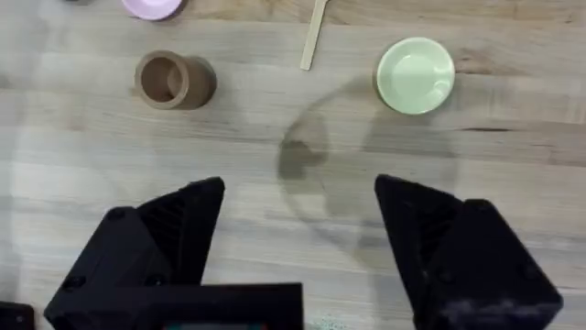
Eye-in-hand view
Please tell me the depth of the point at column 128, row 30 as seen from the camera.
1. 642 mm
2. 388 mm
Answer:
2
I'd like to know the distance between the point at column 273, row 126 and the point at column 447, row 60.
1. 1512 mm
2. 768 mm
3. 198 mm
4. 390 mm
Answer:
3
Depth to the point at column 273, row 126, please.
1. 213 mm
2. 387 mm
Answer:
2
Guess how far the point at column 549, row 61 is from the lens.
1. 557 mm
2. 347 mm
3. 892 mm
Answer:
2
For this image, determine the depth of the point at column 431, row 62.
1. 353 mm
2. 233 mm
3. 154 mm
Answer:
1
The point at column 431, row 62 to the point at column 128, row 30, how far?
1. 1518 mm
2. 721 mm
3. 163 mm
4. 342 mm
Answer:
4
